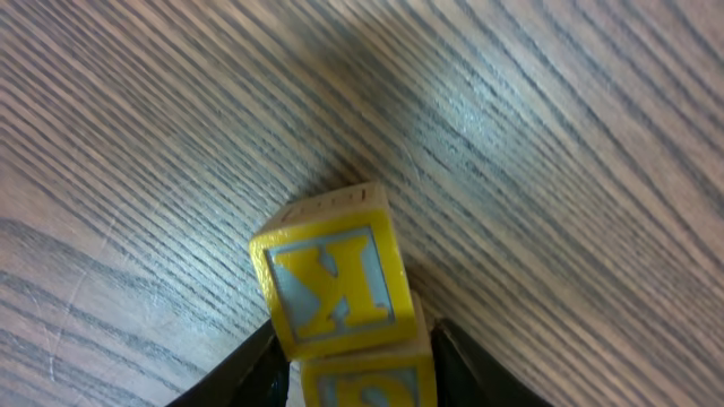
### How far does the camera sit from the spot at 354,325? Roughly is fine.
From the viewpoint of this photo, the spot at 354,325 is 8 cm away.

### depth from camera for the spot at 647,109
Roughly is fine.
From where the picture was taken, the spot at 647,109 is about 9 cm away.

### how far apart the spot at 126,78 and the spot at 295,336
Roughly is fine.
The estimated distance from the spot at 295,336 to the spot at 126,78 is 8 cm.

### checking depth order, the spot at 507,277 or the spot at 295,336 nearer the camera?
Between the spot at 295,336 and the spot at 507,277, the nearer to the camera turns out to be the spot at 295,336.

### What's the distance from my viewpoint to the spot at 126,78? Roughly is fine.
The camera depth at the spot at 126,78 is 10 cm.

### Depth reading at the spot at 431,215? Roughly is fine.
The range from the camera to the spot at 431,215 is 10 cm.

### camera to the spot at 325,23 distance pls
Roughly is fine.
The distance from the camera to the spot at 325,23 is 9 cm.

